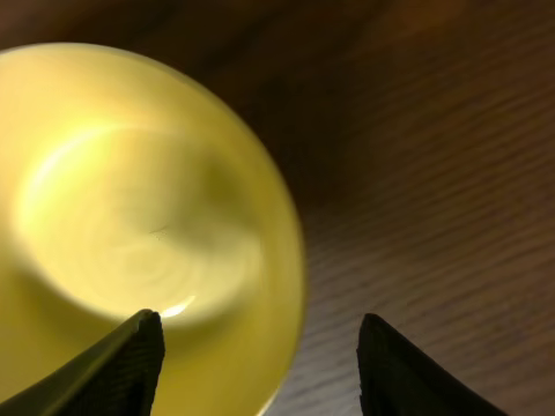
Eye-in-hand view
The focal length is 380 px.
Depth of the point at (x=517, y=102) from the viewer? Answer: 5.2 inches.
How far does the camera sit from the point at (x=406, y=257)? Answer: 5.5 inches.
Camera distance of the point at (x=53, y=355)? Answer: 5.0 inches.
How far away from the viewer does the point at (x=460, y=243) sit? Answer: 5.5 inches.
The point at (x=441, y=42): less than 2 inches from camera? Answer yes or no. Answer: No.
